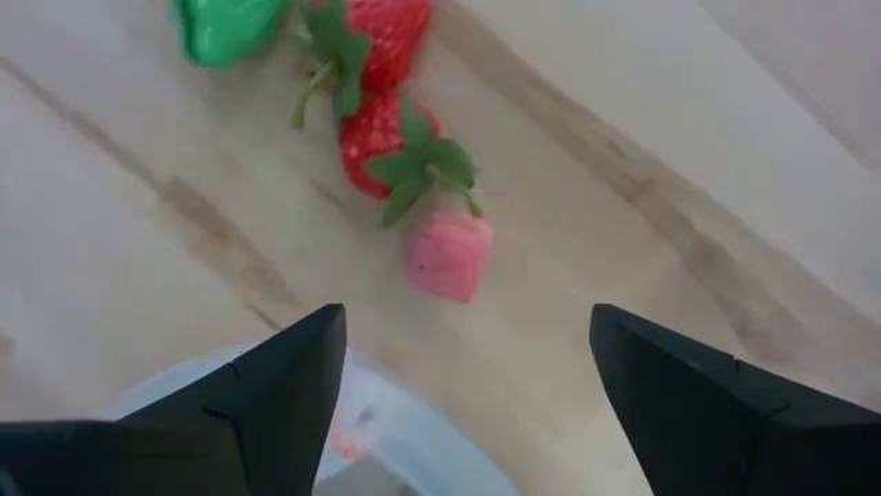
Is the separation between the pink cube at pixel x=448, y=255 and the tool tip below 3 in? Yes or no? Yes
